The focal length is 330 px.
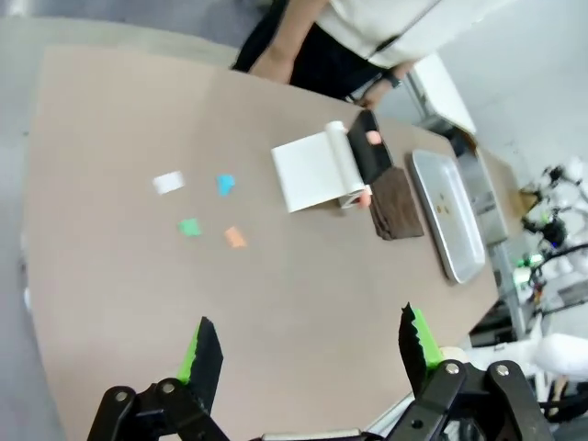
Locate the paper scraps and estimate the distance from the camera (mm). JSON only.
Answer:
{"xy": [190, 227], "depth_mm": 371}

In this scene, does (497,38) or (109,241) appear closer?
(109,241)

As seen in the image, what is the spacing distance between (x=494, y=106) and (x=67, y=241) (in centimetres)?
442.9

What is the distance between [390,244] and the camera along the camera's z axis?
626mm

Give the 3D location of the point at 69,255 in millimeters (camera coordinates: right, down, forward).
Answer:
(-227, 18, 271)

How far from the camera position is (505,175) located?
2499 mm

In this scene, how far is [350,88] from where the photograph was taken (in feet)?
2.575

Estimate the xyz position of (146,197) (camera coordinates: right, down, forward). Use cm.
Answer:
(-17.3, -4.5, 34.3)

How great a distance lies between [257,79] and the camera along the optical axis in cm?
52.2

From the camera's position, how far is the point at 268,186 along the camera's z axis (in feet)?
1.536

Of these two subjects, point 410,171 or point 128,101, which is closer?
point 128,101

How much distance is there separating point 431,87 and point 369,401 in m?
1.348

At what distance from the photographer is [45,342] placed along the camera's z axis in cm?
23.3

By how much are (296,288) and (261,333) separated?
84 mm

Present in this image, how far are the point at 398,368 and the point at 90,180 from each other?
547 mm

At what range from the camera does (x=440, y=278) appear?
28.67 inches

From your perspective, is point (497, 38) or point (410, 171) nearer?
point (410, 171)

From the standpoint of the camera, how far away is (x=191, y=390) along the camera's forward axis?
3.74 inches
